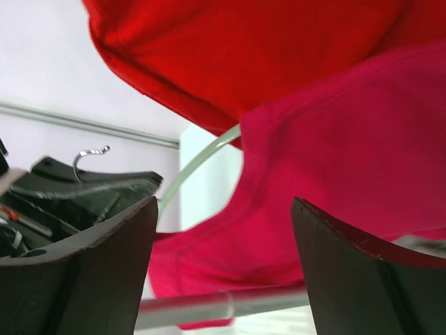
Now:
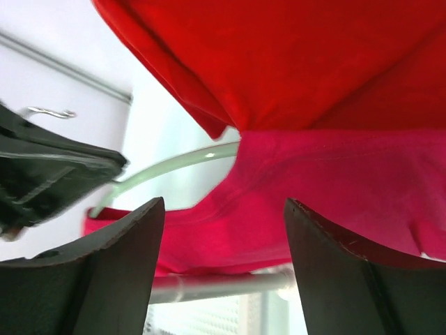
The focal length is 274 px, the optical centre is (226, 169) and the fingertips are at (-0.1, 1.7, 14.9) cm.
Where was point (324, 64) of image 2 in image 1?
[316, 54]
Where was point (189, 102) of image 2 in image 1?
[209, 126]
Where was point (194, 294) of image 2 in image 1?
[247, 308]
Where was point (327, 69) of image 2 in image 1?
[322, 57]
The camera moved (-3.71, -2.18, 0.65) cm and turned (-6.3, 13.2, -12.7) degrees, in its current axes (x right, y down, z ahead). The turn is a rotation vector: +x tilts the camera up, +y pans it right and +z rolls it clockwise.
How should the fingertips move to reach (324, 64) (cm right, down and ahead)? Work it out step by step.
Same point in image 1: (316, 54)
Lens distortion: small
With the camera's turn undone = (316, 54) rotated by (6.3, -13.2, 12.7) degrees = (279, 41)
Parallax in x = 279 − 324 = -45 px
Pixels from centre = 279 − 226 = 53 px
Depth = (focal length × move right − pixels from centre × move ahead) ÷ parallax = (274 × (-3.71) − 53 × 0.65) ÷ (-45) = (-1016.54 − 34.45) ÷ (-45) = -1050.99 ÷ (-45) = 23.4 cm
Right of the camera ≈ 8.5 cm
Down from the camera ≈ -9.0 cm
From the fingertips = (right, down, depth) − fingertips = (8.5, -9.0, 23.4) − (-0.1, 1.7, 14.9) = (8.6, -10.7, 8.5) cm
Between the fingers? no
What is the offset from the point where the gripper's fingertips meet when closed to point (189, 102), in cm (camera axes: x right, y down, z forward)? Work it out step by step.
Same point in image 1: (209, 126)
Lens distortion: small
With the camera's turn undone = (209, 126) rotated by (6.3, -13.2, 12.7) degrees = (157, 82)
Parallax in x = 157 − 189 = -32 px
Pixels from centre = 157 − 226 = -69 px
Depth = (focal length × move right − pixels from centre × move ahead) ÷ parallax = (274 × (-3.71) − (-69) × 0.65) ÷ (-32) = (-1016.54 − (-44.85)) ÷ (-32) = -971.69 ÷ (-32) = 30.4 cm
Right of the camera = (x − centre x) × depth ÷ focal length = (189 − 226) × 30.4 ÷ 274 = -4.1 cm
Down from the camera = (y − centre y) × depth ÷ focal length = (102 − 169) × 30.4 ÷ 274 = -7.4 cm
From the fingertips = (right, down, depth) − fingertips = (-4.1, -7.4, 30.4) − (-0.1, 1.7, 14.9) = (-4.0, -9.1, 15.5) cm
Between the fingers? no
